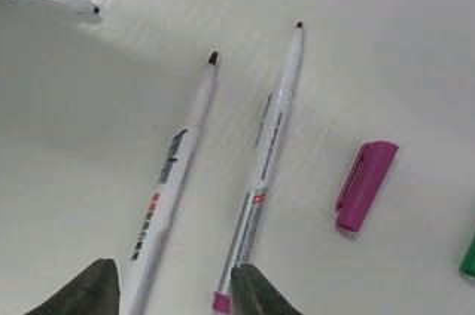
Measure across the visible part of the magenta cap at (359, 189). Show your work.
Actual size ≈ 4.1 cm
Opposite edges: (341, 228), (382, 142)
Size in the image = √((382 − 341)² + (228 − 142)²) = 95 px
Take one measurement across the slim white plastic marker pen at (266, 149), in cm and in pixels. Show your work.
Actual size ≈ 13.2 cm
Opposite edges: (221, 314), (302, 23)
Size in the image = √((302 − 221)² + (314 − 23)²) = 302 px
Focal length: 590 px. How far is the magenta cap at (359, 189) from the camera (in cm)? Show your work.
Distance from the camera = focal length × actual size ÷ size in the image = 590 × 4.1 ÷ 95 = 25.5 cm
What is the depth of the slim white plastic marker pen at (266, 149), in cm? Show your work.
Distance from the camera = focal length × actual size ÷ size in the image = 590 × 13.2 ÷ 302 = 25.8 cm
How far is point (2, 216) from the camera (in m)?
0.246
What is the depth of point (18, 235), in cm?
24.6
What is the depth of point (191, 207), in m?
0.253
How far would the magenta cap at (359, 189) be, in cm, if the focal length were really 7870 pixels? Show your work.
Distance from the camera = focal length × actual size ÷ size in the image = 7870 × 4.1 ÷ 95 = 339.7 cm
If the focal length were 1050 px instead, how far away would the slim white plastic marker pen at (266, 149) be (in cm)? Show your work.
Distance from the camera = focal length × actual size ÷ size in the image = 1050 × 13.2 ÷ 302 = 45.9 cm
